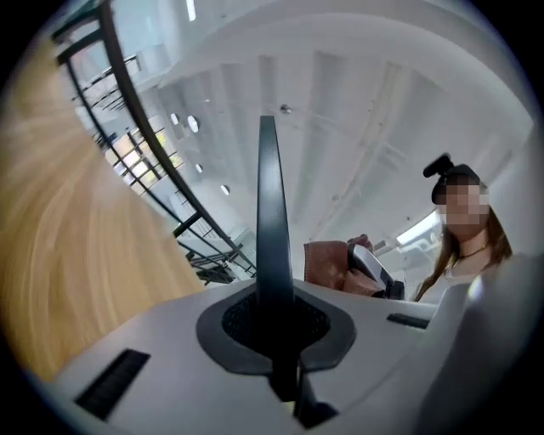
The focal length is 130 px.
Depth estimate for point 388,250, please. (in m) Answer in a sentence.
That's 2.05m.

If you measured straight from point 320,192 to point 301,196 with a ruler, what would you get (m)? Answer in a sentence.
I get 0.88m.

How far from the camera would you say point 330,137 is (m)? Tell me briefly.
Close to 2.34m.

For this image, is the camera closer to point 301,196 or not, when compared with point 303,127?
No.

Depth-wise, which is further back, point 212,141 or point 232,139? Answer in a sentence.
My answer is point 212,141.

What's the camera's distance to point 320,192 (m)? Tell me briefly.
Roughly 3.61m.

